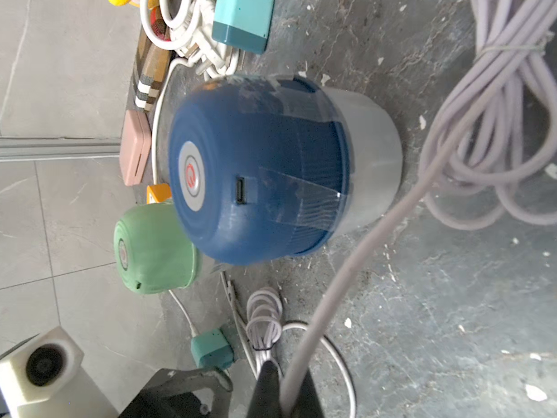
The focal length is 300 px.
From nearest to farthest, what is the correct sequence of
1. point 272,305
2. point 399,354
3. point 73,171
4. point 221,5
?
1. point 399,354
2. point 221,5
3. point 272,305
4. point 73,171

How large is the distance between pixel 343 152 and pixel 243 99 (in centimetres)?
4.8

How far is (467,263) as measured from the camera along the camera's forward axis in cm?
15.7

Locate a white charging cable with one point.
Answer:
[376, 240]

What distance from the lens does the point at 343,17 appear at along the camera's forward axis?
196 mm

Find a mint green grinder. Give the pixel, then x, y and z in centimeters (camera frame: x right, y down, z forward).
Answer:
(153,250), at (-11.1, 3.4, 27.9)

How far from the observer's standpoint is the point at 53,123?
691mm

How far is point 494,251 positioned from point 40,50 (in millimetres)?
700

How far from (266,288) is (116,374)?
0.53 m

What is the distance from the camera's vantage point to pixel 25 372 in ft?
0.58

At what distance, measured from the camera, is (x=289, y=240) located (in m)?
0.14

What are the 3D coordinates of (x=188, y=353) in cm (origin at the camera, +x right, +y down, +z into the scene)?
(-16.1, 24.2, 56.1)

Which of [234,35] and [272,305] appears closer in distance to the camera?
[234,35]

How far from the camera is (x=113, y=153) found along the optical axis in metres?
0.80

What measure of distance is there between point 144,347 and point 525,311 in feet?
2.36

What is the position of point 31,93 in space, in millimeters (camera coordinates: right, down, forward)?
(-475, -209, 604)

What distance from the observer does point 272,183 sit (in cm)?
11.9

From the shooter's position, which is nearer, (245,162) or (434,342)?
(245,162)

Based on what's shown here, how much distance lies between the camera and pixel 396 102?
0.17 m
